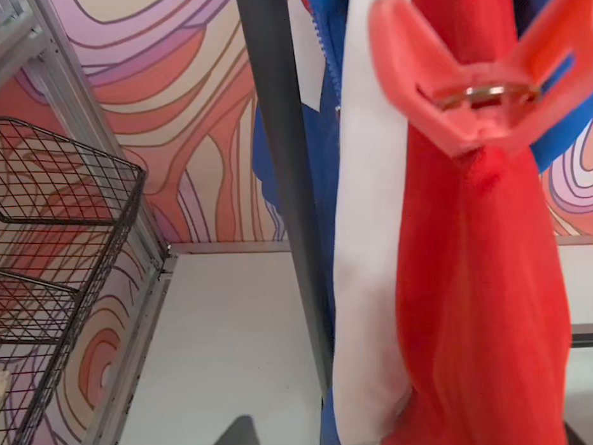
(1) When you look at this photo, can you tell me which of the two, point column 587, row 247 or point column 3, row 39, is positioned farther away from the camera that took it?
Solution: point column 587, row 247
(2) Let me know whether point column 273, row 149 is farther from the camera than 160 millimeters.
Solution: Yes.
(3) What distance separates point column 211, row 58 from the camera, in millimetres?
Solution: That's 566 millimeters.
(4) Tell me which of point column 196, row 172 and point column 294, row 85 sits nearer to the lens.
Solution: Looks like point column 294, row 85.
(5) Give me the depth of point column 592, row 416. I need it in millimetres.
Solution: Its depth is about 519 millimeters.
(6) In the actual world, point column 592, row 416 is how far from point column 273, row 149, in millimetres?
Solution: It comes to 583 millimeters.
